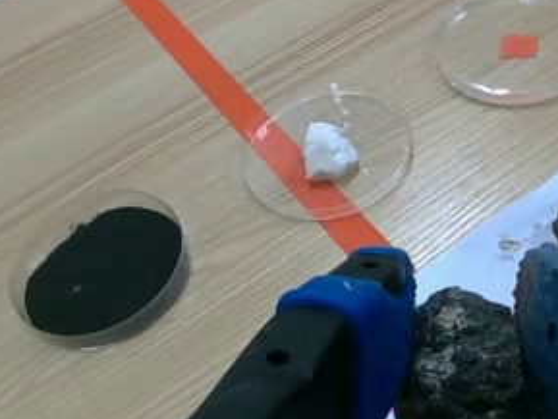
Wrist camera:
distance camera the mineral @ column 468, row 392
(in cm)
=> The mineral @ column 468, row 392 sits about 13.0 cm away.
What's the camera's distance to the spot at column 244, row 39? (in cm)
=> Close to 49.6 cm.
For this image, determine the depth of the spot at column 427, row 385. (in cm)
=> Roughly 13.3 cm from the viewpoint.
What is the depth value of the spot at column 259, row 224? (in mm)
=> 397 mm from the camera.
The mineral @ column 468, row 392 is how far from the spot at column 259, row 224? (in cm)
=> Straight line: 27.1 cm.
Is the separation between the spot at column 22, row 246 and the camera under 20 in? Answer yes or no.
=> Yes.
